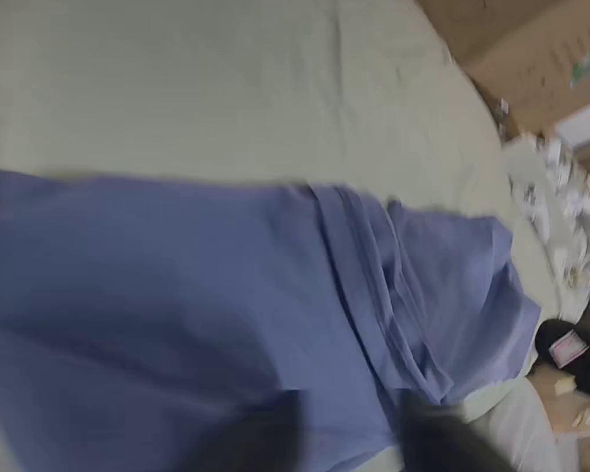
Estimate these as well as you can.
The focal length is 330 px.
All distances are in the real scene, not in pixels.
Between the point at 579,124 and the point at 497,74, the distance is 195 centimeters.
By my estimate, the point at 60,227 is 13 centimeters from the camera.
The nearer to the camera, of the point at 145,251 and the point at 543,174, is the point at 145,251.
